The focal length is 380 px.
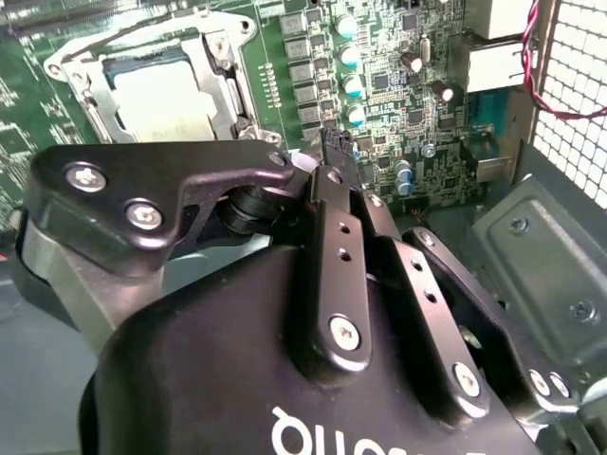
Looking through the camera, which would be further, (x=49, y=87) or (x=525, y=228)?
(x=49, y=87)

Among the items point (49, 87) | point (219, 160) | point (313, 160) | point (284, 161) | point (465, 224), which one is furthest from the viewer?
point (465, 224)

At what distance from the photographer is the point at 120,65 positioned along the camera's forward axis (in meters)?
0.173

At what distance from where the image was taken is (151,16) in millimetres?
164

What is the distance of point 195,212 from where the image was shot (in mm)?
100

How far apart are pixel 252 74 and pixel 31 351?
0.626 ft

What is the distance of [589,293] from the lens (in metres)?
0.118

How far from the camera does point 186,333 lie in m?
0.061

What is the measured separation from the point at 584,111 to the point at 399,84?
0.267ft

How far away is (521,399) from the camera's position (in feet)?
0.282

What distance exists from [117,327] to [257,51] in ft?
0.486

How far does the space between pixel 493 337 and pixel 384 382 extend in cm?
4.6

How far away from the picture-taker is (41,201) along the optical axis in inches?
2.64

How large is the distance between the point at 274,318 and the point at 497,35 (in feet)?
0.468

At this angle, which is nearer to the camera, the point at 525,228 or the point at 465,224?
the point at 525,228

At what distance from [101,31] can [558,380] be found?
0.697ft

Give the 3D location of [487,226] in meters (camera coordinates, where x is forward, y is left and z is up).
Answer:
(0.170, -0.084, 0.000)

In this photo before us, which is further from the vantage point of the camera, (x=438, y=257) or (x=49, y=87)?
(x=49, y=87)

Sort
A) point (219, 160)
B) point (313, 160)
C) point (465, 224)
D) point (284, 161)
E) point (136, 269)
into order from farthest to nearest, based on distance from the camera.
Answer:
point (465, 224) → point (313, 160) → point (284, 161) → point (219, 160) → point (136, 269)

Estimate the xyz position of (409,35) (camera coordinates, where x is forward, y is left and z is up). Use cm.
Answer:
(17.0, -4.9, 8.7)

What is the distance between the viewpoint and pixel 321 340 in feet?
0.210

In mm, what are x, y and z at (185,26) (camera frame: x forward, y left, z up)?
(166, 52, 89)

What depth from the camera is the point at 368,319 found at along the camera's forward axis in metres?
0.075
